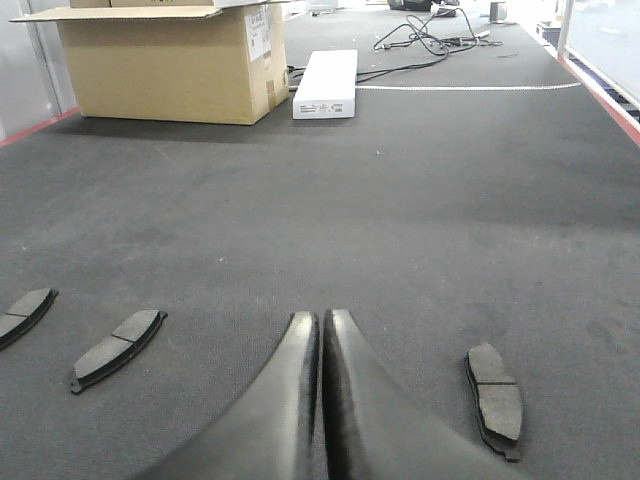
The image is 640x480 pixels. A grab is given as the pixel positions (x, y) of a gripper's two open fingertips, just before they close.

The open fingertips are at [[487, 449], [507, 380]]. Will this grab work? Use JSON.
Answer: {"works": false, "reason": "finger_hits_object"}

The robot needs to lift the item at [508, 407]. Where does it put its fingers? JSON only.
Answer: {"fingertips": [[460, 397], [531, 400]]}

